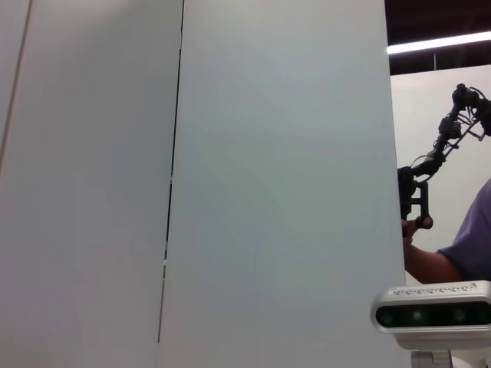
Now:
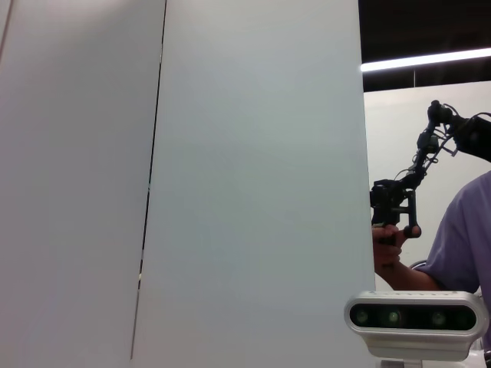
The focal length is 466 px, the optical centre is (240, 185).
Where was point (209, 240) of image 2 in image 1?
[232, 232]
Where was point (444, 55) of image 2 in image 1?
[465, 37]
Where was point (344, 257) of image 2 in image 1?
[372, 249]
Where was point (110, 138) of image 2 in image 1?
[132, 131]
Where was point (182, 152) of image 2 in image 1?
[203, 144]
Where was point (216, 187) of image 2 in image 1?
[239, 178]
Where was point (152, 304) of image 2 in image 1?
[177, 298]
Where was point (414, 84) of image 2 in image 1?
[434, 67]
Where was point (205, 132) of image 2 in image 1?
[226, 122]
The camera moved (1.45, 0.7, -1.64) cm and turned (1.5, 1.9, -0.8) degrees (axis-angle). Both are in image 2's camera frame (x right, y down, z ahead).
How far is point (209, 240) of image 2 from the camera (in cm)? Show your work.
In image 1: (232, 232)
Lens distortion: small
Without the rotation = (232, 232) rotated by (-1.5, -1.9, 0.8) degrees = (216, 244)
Disparity in x = 216 − 209 = 7 px, too small to triangulate
Depth ≈ 81.8 cm
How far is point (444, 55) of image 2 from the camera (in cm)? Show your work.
In image 1: (465, 37)
Lens distortion: small
Without the rotation = (465, 37) rotated by (-1.5, -1.9, 0.8) degrees = (446, 55)
Disparity in x = 446 − 444 = 2 px, too small to triangulate
Depth ≈ 420.7 cm
